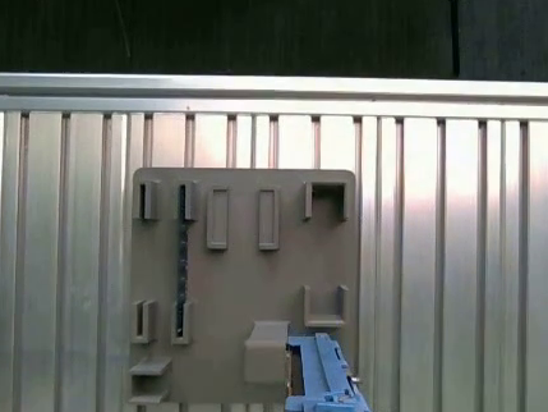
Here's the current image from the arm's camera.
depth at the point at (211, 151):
484 mm.
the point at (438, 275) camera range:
467 mm.
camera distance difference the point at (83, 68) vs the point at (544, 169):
869 mm.
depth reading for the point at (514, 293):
462 mm.
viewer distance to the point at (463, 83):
480 mm.
